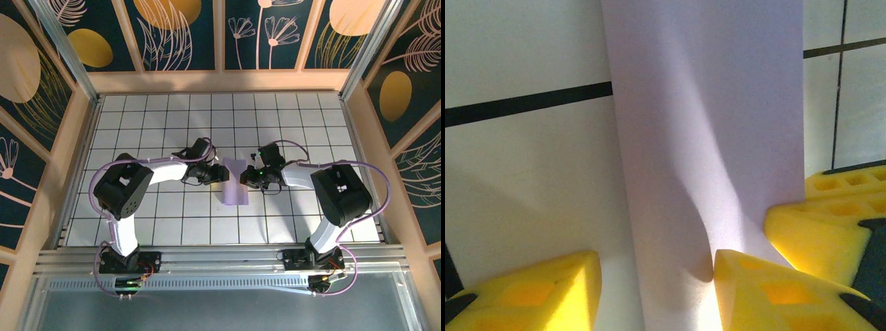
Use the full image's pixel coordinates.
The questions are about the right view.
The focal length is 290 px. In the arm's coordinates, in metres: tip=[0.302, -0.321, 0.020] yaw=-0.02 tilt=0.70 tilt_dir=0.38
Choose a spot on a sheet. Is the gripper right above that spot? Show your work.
Sheet: pixel (710, 89)
Where the gripper would land: (637, 250)
Error right in the picture ≈ 0.026 m
Error up in the picture ≈ 0.055 m
Picture right, in the arm's axes = (cos(yaw), sin(yaw)) = (cos(-0.02), sin(-0.02)) = (1.000, -0.020)
Picture up, in the arm's axes = (-sin(yaw), cos(yaw)) = (0.020, 1.000)
Move = error right * picture right + error up * picture up = 0.026 * (1.000, -0.020) + 0.055 * (0.020, 1.000) = (0.027, 0.054) m
New position = tip + move = (0.302, -0.321) + (0.027, 0.054) = (0.329, -0.267) m
Distance to move = sqrt(0.027^2 + 0.054^2) = 0.060 m
Lined up (within 0.02 m)? 0.060 >= 0.02, so no
